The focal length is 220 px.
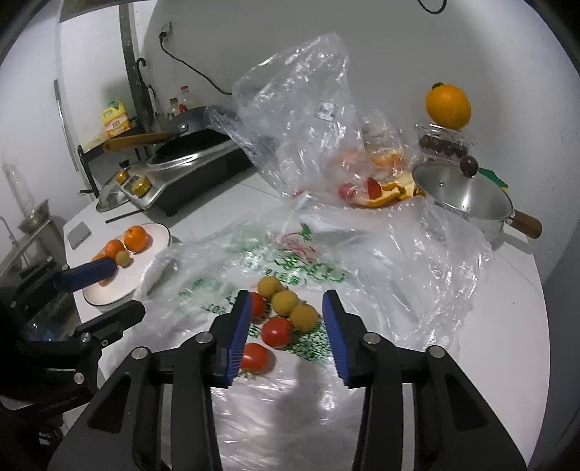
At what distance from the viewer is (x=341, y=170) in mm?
315

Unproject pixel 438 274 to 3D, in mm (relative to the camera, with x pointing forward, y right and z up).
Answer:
(140, 115, -29)

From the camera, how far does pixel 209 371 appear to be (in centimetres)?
6.2

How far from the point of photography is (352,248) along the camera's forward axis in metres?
0.218

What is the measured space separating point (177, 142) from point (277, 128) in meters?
0.321

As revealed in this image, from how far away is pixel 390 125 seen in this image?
34.8 centimetres

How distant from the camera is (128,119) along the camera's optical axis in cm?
83.0

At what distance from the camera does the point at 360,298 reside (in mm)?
208

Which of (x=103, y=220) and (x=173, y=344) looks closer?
(x=173, y=344)

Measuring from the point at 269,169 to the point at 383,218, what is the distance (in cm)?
27.6

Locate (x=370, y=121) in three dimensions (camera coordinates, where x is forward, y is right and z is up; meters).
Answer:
(0.346, 0.152, 0.210)

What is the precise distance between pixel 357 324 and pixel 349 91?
1.129ft

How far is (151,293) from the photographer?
0.242m

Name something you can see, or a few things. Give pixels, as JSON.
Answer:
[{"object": "crumpled clear bag", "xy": [301, 109]}]

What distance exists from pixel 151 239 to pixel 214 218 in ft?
0.388

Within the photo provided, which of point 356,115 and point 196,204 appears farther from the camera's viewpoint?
point 196,204

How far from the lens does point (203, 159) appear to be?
39.8 cm

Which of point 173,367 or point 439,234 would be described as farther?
point 439,234
